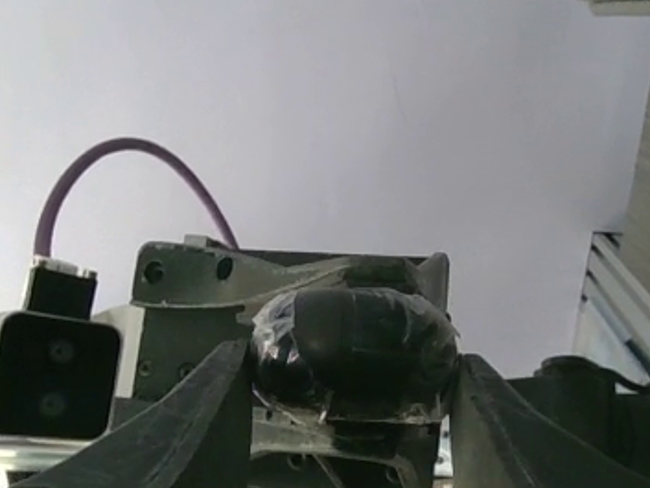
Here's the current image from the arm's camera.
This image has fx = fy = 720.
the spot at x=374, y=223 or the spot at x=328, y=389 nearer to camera The spot at x=328, y=389
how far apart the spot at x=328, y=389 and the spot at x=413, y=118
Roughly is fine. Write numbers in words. Twenty-four inches
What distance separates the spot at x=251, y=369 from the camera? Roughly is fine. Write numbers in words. Five inches
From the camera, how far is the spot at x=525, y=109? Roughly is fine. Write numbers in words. Twenty-eight inches
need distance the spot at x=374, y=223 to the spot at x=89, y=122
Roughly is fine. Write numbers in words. Twelve inches
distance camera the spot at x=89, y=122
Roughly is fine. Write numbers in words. Twenty-nine inches
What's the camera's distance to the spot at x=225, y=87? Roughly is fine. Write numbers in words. Twenty-eight inches
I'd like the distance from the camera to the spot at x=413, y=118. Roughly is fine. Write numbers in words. Twenty-eight inches
